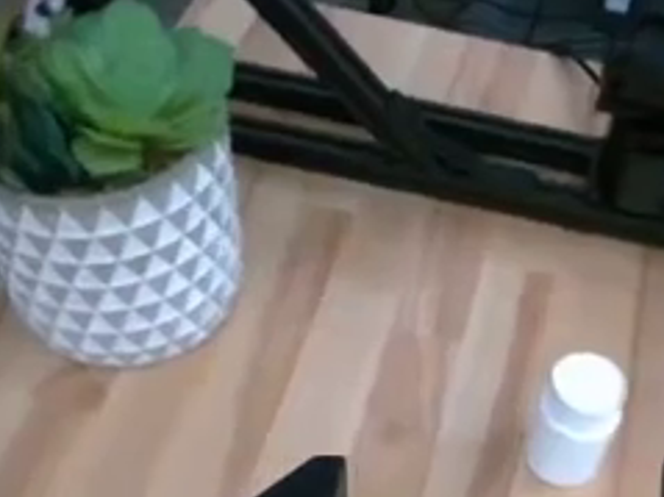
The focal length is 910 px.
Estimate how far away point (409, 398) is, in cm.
50.2
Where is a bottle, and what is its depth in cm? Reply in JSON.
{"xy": [576, 420], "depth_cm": 43.0}
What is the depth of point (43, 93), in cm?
39.1
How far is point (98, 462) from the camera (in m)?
0.460
